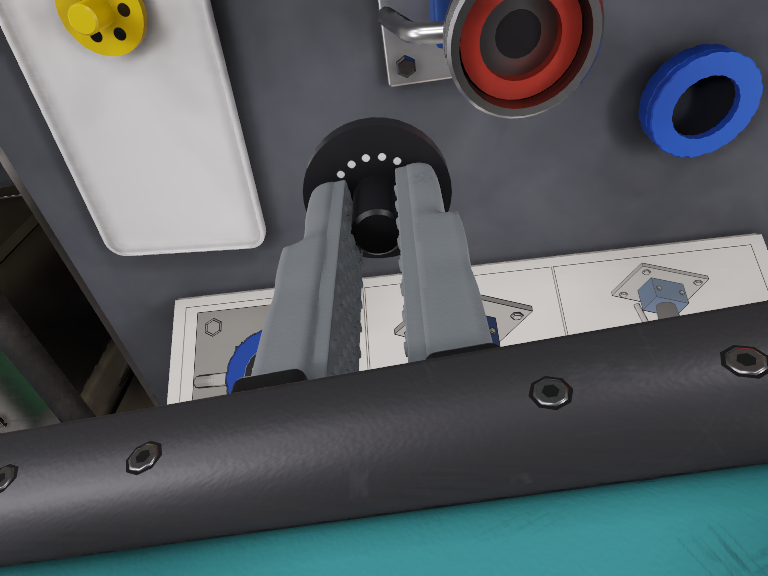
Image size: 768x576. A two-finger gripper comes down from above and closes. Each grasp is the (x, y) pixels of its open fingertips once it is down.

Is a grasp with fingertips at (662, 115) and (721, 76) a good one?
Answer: No

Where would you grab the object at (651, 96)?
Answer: [[640, 157], [754, 32]]

